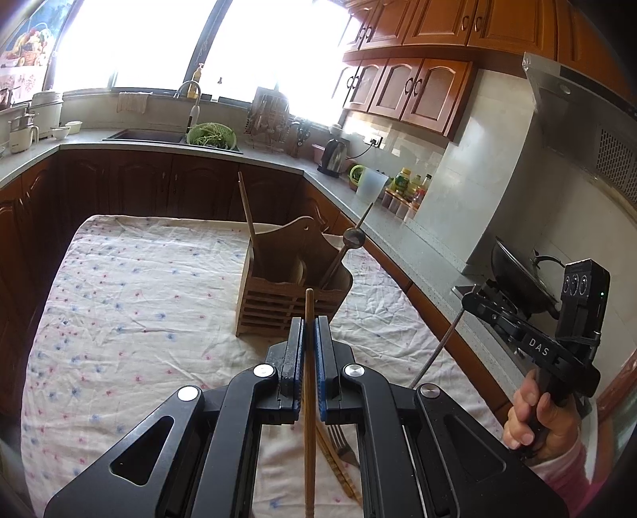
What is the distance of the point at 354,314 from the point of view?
49.9 centimetres

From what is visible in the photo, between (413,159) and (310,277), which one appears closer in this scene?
(310,277)

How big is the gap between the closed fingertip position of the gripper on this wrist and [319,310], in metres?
0.232

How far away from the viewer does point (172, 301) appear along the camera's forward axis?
360 millimetres

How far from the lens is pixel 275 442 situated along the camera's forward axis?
0.774 ft

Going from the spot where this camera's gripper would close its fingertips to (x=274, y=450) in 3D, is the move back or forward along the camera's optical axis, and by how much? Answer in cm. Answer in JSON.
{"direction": "forward", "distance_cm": 9.6}

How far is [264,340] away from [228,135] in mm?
1343

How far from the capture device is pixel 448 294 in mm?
613

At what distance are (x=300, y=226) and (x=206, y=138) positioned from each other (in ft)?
4.122

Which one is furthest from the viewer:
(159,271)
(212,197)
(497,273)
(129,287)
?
(212,197)

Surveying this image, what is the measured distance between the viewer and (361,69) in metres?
1.279

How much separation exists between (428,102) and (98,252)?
1341mm

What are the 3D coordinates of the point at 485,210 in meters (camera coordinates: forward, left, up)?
(0.727, -0.673, 0.189)

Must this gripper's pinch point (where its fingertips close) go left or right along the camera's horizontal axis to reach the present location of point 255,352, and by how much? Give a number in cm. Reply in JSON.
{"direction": "left", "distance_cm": 7.5}

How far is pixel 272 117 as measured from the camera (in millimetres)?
1400

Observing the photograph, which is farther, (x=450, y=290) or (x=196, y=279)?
(x=450, y=290)

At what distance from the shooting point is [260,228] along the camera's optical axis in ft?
2.009

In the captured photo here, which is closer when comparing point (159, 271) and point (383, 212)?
point (159, 271)

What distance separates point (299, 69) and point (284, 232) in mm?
1917

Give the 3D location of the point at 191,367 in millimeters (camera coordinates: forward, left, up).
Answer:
(281, 153, -142)

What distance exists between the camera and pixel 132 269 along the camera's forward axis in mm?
374

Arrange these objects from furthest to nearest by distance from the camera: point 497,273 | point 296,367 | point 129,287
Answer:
point 497,273
point 129,287
point 296,367

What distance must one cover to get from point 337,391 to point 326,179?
1.343 metres

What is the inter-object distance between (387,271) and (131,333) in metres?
0.723

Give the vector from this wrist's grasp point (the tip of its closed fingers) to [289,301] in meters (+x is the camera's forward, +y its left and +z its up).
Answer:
(0.205, 0.023, -0.020)

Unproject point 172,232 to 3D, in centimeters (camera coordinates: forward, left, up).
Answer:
(50.0, 30.5, 6.6)

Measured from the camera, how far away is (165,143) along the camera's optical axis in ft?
3.289
